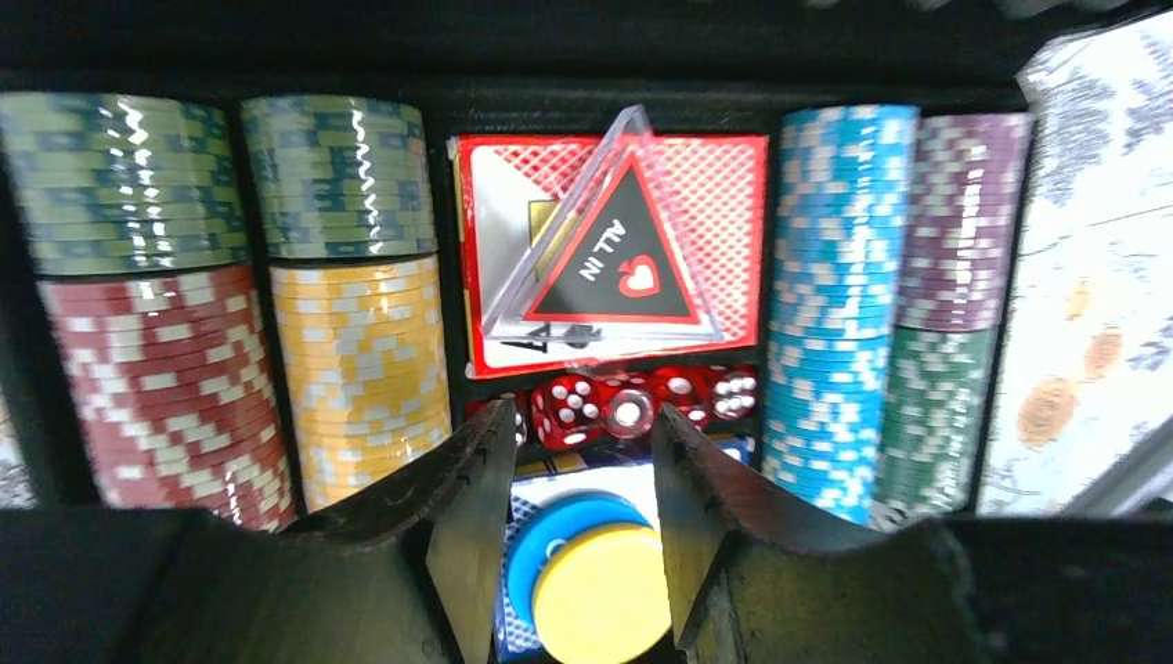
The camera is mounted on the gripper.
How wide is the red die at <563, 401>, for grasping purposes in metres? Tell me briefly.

I'd say 0.020 meters.

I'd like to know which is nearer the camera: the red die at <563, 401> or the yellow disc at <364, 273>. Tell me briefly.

That would be the yellow disc.

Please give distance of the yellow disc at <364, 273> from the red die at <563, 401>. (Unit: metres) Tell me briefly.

Close to 0.071 meters.

